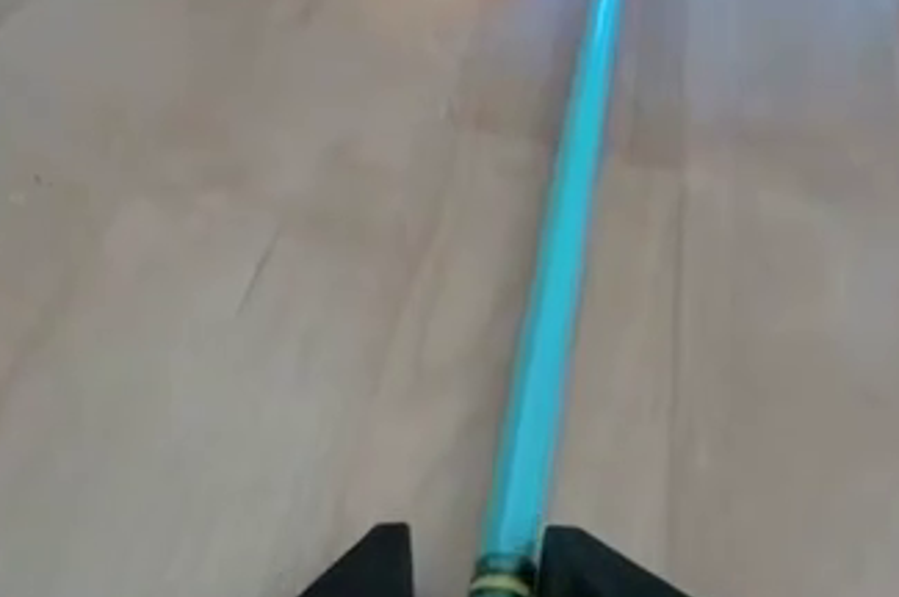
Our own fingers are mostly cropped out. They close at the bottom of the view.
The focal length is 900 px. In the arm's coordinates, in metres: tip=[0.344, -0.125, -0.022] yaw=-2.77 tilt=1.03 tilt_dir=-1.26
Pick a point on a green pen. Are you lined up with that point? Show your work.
Green pen: pixel (543, 363)
Where the gripper would land if it went straight down: (450, 571)
Gap right in the image ≈ 0.010 m
Gap up in the image ≈ 0.020 m
Image right, in the arm's axes = (cos(yaw), sin(yaw)) = (cos(-2.77), sin(-2.77)) = (-0.932, -0.363)
Image up, in the arm's axes = (-sin(yaw), cos(yaw)) = (0.363, -0.932)
Move = gap right * image right + gap up * image up = 0.010 * (-0.932, -0.363) + 0.020 * (0.363, -0.932) = (-0.002, -0.022) m
Target = tip + move = (0.344, -0.125) + (-0.002, -0.022) = (0.342, -0.147) m
Length of the move = sqrt((-0.002)^2 + (-0.022)^2) = 0.022 m
Lined up (within 0.02 m)? 0.022 >= 0.02, so no
